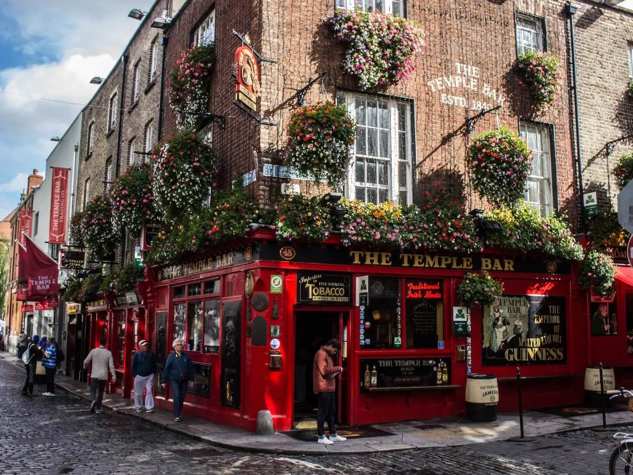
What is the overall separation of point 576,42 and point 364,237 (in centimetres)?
855

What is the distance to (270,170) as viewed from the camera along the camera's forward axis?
12375mm

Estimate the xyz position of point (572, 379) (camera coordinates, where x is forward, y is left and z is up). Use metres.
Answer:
(14.78, -5.84, -3.24)

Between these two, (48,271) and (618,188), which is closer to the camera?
(618,188)

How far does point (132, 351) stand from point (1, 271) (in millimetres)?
40417

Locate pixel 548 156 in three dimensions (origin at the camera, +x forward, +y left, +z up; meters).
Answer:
(15.60, -5.60, 1.95)

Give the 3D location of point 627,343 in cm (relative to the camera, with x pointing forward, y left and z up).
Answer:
(1544, -743, -252)

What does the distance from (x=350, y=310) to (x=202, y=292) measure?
3.60 m

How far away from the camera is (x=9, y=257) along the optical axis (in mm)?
50805

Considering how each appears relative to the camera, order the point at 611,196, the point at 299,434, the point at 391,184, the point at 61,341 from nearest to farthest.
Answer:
the point at 299,434
the point at 391,184
the point at 611,196
the point at 61,341

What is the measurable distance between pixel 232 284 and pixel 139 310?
21.0 feet

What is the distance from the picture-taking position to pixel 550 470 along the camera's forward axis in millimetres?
8333

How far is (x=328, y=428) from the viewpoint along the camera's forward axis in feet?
38.4

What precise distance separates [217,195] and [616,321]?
32.2 ft

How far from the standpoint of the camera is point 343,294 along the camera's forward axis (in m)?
12.5

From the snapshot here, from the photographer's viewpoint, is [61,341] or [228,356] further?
[61,341]

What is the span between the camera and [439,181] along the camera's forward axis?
546 inches

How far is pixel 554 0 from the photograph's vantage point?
16.2 meters

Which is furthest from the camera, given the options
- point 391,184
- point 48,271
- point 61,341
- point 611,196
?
point 61,341

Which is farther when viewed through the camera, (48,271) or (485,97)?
(48,271)

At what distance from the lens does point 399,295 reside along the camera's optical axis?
43.2 ft

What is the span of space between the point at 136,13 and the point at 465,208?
13384 mm

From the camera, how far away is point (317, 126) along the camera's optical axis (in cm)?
1166
